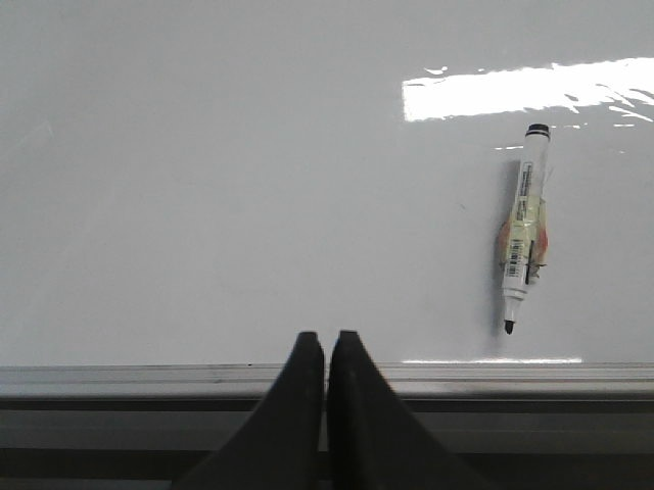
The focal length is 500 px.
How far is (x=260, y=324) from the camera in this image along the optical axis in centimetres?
32.7

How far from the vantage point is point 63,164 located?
0.371m

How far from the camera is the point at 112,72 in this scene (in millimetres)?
393

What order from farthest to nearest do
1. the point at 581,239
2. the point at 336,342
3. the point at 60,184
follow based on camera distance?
the point at 60,184
the point at 581,239
the point at 336,342

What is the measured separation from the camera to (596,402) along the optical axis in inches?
12.00

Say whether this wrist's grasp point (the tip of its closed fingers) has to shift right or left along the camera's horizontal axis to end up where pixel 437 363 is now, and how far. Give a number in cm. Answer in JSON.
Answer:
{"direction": "right", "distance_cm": 6.9}

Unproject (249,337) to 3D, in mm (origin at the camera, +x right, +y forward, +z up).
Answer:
(-50, 325, -73)

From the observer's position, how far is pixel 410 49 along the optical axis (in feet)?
1.261

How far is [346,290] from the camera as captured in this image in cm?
33.0

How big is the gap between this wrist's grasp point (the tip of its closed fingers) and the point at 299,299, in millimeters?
215

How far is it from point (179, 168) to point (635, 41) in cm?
34.7

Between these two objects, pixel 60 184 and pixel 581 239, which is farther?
pixel 60 184

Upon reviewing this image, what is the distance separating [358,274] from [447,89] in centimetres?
15.4

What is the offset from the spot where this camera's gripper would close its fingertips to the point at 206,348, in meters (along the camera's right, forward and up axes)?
(-0.077, 0.208, -0.047)

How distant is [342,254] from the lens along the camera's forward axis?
1.109 ft

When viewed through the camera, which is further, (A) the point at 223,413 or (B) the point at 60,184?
(B) the point at 60,184

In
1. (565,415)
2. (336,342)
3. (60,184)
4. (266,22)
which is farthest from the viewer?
(266,22)

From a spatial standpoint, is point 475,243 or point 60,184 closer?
point 475,243

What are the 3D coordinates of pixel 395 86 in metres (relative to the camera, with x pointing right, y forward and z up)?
(0.051, 0.376, 0.103)

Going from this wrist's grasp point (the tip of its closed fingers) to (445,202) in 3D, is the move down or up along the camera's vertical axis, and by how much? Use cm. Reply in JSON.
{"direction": "up", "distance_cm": 4.8}

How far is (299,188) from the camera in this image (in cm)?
35.5

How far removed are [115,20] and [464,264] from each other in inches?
12.99

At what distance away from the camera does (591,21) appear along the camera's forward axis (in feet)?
1.254

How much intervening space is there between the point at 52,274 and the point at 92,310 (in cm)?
4.0

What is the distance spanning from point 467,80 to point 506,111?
0.122ft

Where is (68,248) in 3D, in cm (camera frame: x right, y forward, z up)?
(-17.8, 35.0, -1.7)

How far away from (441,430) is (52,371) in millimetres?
253
